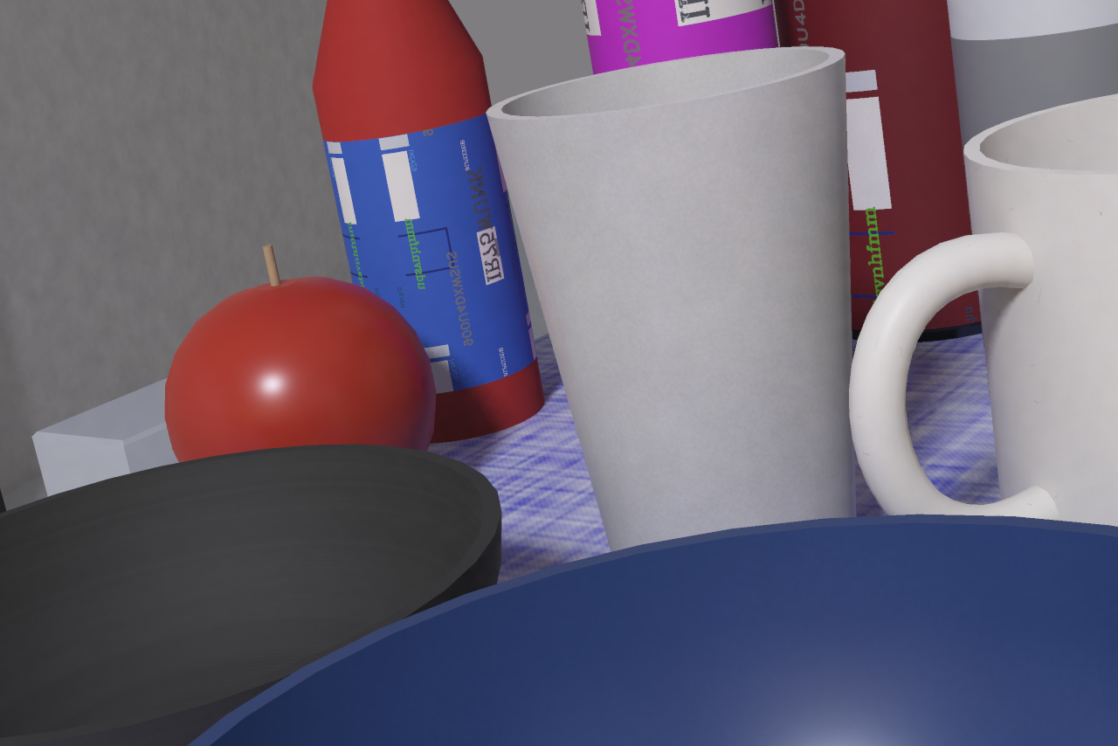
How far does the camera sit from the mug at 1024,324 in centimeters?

31.4

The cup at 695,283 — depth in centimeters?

31.8

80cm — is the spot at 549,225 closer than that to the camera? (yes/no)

Yes.

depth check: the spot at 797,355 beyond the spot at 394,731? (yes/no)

Yes.

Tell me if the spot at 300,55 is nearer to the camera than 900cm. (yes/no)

Yes.

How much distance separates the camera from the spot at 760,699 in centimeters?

23.8

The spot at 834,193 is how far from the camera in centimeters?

32.9

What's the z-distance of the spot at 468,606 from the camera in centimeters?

23.0

